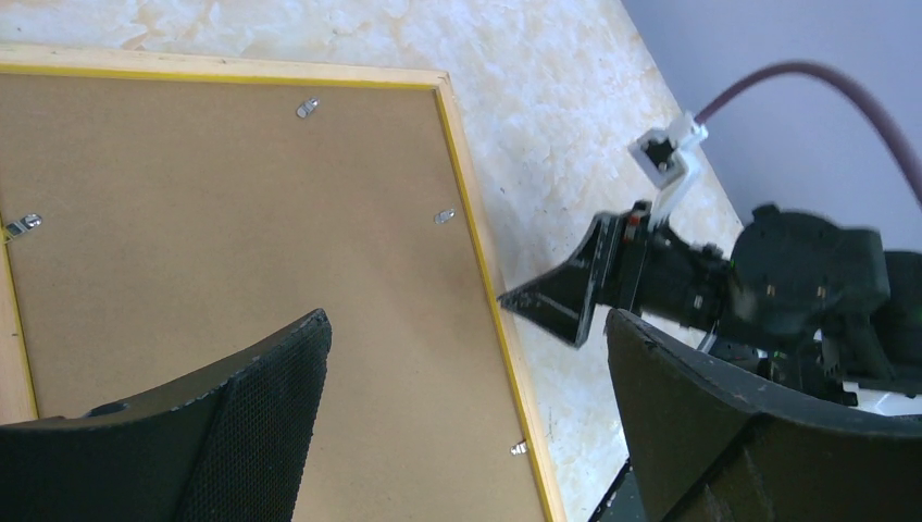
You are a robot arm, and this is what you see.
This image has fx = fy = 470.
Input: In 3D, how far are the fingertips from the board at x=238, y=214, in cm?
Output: roughly 24.8 centimeters
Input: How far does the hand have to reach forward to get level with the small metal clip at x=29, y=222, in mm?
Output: 108 millimeters.
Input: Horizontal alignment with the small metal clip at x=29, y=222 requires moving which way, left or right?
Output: Should be left.
